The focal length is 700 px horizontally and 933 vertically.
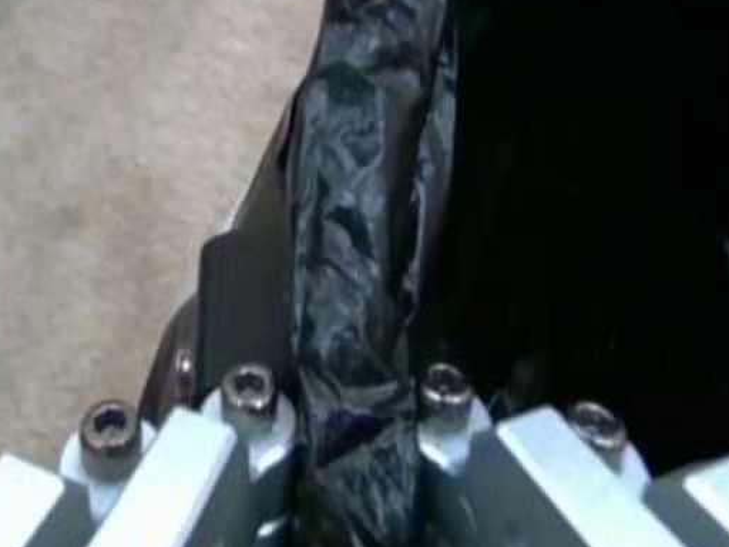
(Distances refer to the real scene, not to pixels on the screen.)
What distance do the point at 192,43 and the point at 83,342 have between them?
24.0 centimetres

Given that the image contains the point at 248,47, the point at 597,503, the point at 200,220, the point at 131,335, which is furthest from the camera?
the point at 248,47

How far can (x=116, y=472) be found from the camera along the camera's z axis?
0.087 m

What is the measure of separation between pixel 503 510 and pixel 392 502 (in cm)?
1.4

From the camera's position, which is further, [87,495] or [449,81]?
[449,81]

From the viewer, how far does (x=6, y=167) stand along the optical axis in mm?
426

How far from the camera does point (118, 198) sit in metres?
0.445

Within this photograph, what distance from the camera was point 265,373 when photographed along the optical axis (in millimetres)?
100

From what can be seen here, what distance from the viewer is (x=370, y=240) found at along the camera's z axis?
0.345 feet

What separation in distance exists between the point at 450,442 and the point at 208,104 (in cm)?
45.2

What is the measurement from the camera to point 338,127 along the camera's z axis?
0.358 ft

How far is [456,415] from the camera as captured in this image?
10.2 cm

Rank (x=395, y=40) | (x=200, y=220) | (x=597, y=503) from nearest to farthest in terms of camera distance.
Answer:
(x=597, y=503) < (x=395, y=40) < (x=200, y=220)

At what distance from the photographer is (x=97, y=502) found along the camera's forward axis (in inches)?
3.30

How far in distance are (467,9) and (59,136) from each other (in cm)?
40.3

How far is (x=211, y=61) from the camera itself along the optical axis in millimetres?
545

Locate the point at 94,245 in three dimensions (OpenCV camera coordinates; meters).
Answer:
(-0.170, -0.013, 0.419)

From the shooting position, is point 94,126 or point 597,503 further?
point 94,126

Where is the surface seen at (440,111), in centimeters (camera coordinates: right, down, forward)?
(1.2, -2.0, 11.8)

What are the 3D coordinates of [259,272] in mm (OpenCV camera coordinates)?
(-18, 0, 116)

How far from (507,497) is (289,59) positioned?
20.52 inches

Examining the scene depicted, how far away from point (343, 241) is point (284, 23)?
528mm

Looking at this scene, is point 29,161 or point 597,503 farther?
point 29,161
